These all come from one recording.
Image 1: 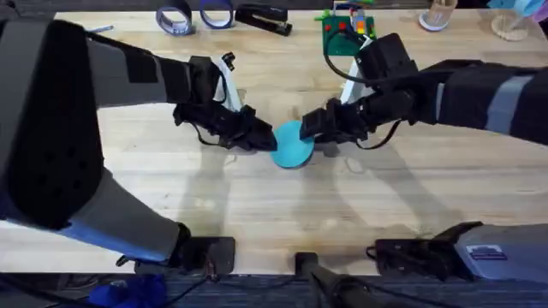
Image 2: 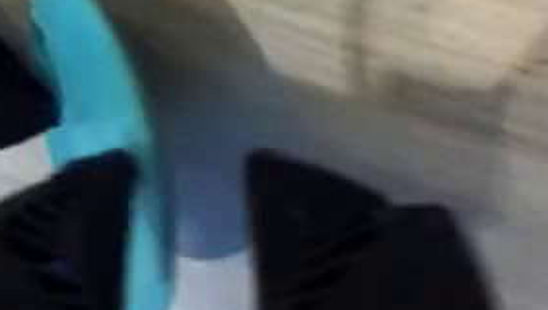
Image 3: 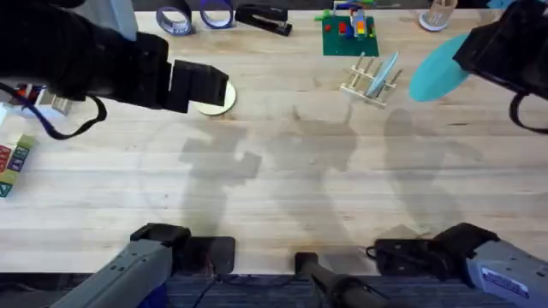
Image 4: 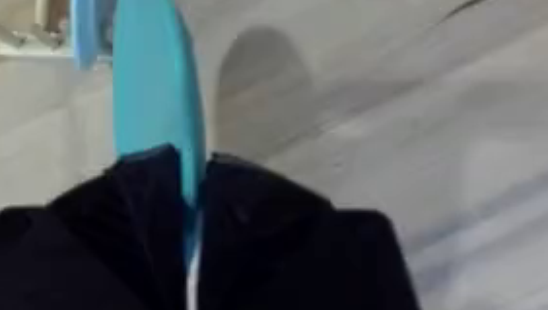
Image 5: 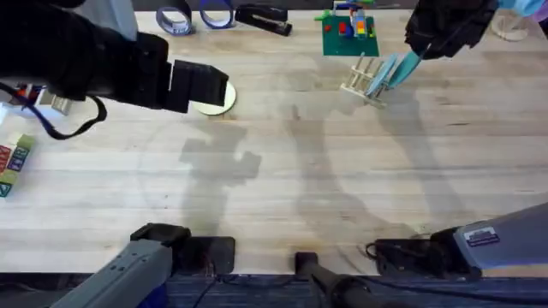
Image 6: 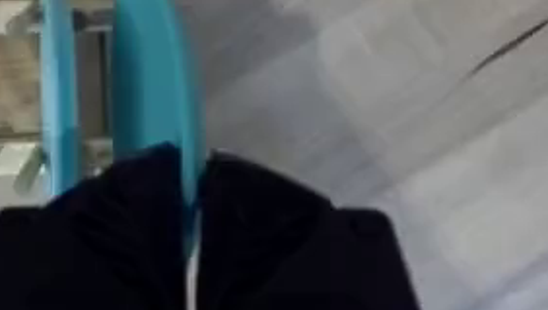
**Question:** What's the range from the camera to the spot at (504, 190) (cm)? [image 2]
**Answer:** 19.0 cm

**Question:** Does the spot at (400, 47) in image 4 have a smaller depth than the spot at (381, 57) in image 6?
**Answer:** no

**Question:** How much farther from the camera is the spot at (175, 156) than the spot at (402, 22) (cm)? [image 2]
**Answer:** 6.3 cm

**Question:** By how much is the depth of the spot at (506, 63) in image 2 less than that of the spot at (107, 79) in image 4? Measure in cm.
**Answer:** 28.8 cm

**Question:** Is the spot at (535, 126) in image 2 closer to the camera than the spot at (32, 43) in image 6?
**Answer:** yes

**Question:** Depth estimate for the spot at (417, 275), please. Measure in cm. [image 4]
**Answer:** 44.7 cm

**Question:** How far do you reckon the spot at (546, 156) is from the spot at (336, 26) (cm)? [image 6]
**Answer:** 13.6 cm

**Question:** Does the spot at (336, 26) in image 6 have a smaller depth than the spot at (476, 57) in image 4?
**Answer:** yes

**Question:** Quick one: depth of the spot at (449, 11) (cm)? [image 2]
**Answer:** 17.6 cm

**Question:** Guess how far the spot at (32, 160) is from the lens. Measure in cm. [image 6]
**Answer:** 32.9 cm

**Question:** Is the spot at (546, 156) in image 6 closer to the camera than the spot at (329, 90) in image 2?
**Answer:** no

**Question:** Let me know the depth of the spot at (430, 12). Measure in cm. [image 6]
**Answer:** 37.1 cm

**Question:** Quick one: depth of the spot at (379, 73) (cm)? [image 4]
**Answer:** 45.6 cm

